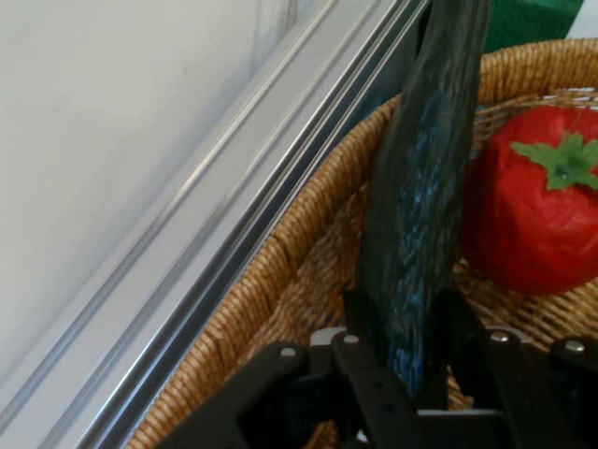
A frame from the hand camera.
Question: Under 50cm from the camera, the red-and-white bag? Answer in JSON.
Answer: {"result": null}

Question: The red tomato-like toy or point [129, 234]: which one is farther away from the camera? Answer in JSON.
Answer: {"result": "point [129, 234]"}

Question: From the camera's point of view, which is nearer: point [494, 225] or point [55, 283]? Answer in JSON.
Answer: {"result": "point [494, 225]"}

